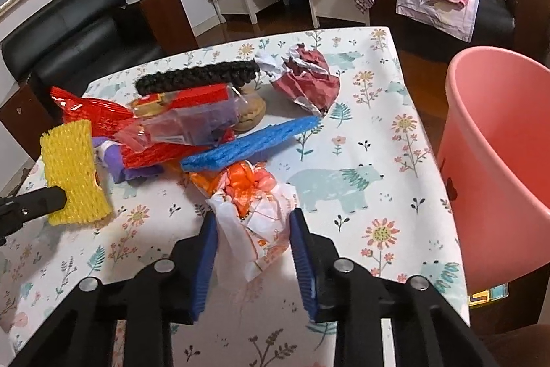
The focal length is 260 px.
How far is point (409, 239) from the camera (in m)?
0.13
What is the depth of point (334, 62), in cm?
27.1
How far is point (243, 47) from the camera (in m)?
0.34
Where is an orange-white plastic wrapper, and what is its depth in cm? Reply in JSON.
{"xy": [251, 207], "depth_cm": 12.3}
